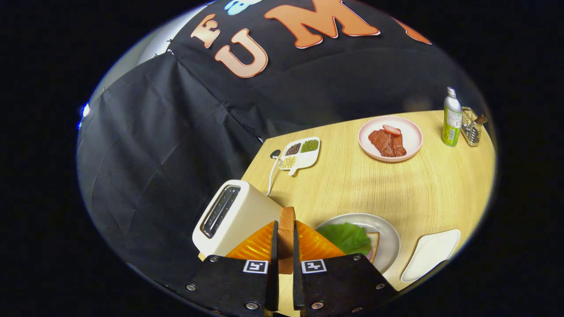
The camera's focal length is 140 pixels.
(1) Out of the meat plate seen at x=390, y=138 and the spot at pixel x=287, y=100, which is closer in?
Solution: the meat plate seen at x=390, y=138
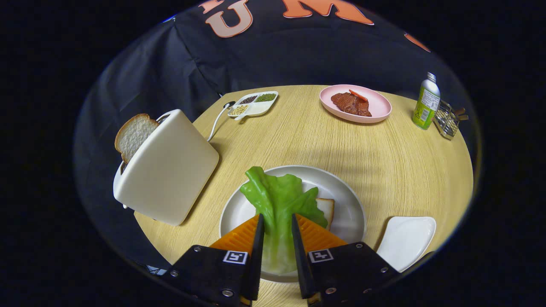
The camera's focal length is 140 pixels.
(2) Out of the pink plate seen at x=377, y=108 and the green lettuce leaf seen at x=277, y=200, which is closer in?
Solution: the green lettuce leaf
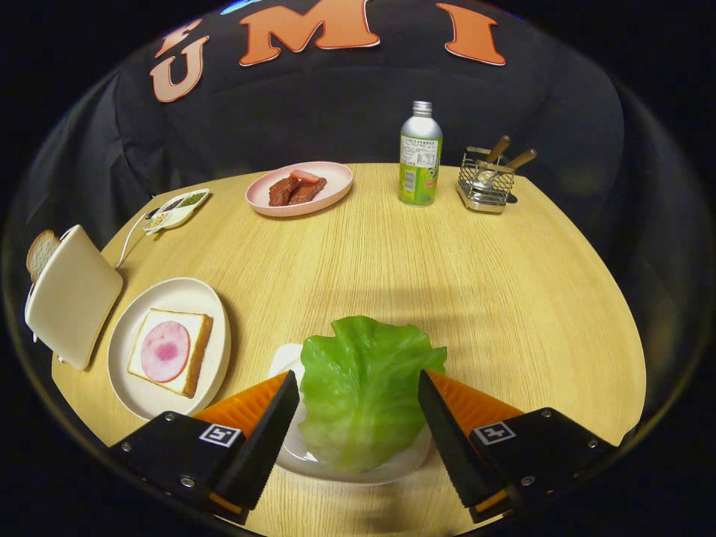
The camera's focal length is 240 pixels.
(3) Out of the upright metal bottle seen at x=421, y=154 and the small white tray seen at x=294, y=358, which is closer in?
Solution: the small white tray
